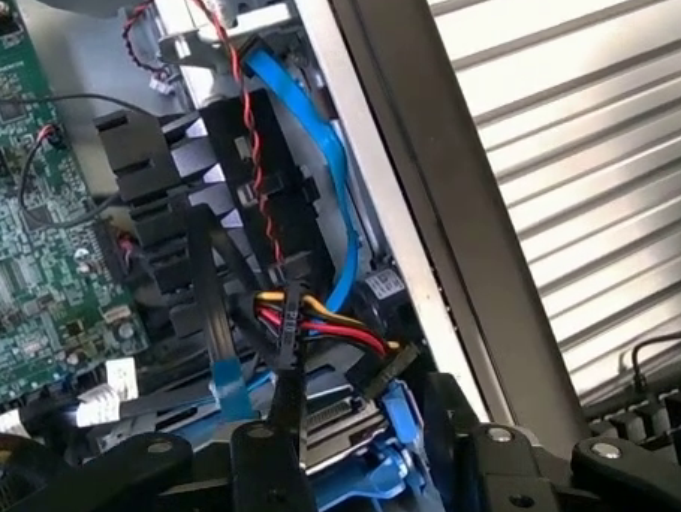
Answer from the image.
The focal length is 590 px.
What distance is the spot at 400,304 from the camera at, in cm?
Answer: About 22.0 centimetres.
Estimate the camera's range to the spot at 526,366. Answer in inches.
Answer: About 8.1 inches.
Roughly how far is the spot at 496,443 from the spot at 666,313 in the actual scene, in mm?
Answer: About 385 millimetres.
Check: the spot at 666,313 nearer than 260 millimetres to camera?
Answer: Nope.
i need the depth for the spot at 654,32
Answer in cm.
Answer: About 43.0 centimetres.
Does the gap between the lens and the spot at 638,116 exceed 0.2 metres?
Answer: Yep.
